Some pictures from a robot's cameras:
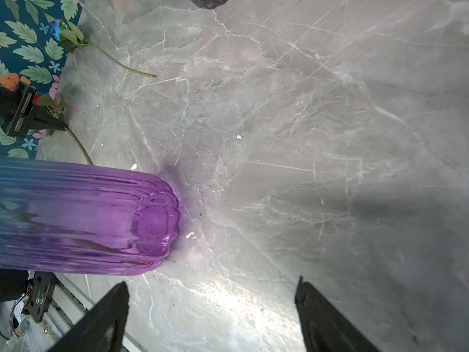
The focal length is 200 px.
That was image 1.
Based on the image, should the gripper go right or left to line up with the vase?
left
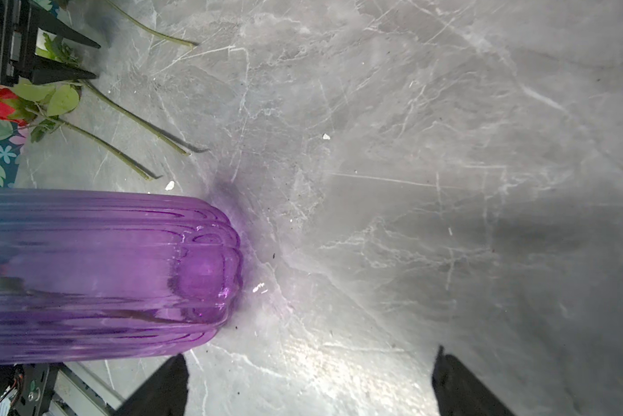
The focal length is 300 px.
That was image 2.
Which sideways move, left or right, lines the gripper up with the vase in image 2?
left
